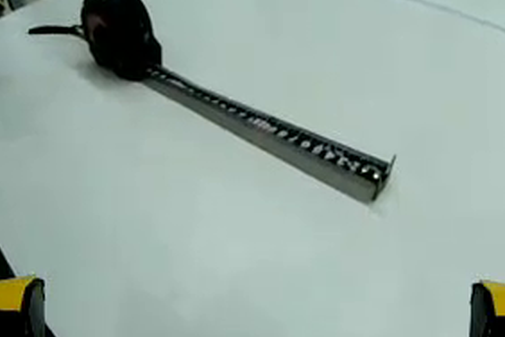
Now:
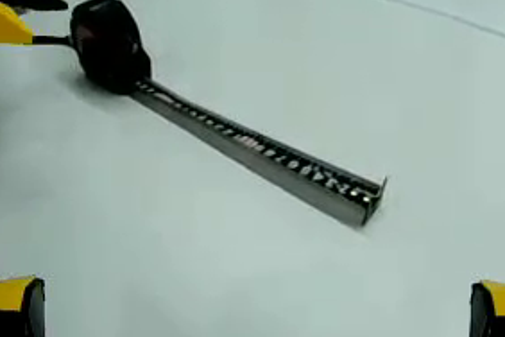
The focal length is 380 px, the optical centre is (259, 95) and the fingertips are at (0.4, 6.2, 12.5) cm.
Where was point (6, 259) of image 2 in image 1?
[22, 242]
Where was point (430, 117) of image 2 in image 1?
[433, 102]
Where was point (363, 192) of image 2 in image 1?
[372, 169]
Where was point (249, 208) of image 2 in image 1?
[264, 186]
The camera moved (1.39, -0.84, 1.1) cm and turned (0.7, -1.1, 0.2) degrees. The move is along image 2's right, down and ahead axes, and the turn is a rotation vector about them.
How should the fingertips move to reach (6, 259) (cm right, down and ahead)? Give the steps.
Same point in image 1: (22, 242)
Lens distortion: too large to triangulate
Estimated depth ≈ 18.9 cm
Right of the camera ≈ -16.3 cm
Down from the camera ≈ 10.5 cm
From the fingertips = (right, down, depth) − fingertips = (-16.3, 10.5, 18.9) − (0.4, 6.2, 12.5) = (-16.7, 4.3, 6.4) cm
Between the fingers? no
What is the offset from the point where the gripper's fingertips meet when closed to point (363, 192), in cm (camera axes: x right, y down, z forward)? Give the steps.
Same point in image 1: (372, 169)
Lens distortion: small
Corrected for the turn = (372, 169) rotated by (-0.7, 1.1, -0.2) degrees = (381, 174)
Shift in x = 381 − 363 = 18 px
Pixels from centre = 381 − 259 = 122 px
Depth = (focal length × move right − pixels from centre × move ahead) ÷ shift = (380 × 1.39 − 122 × 1.1) ÷ 18 = (528.2 − 134.2) ÷ 18 = 394 ÷ 18 = 21.9 cm
Right of the camera ≈ 6.3 cm
Down from the camera ≈ 5.8 cm
From the fingertips = (right, down, depth) − fingertips = (6.3, 5.8, 21.9) − (0.4, 6.2, 12.5) = (5.9, -0.4, 9.4) cm
Between the fingers? no
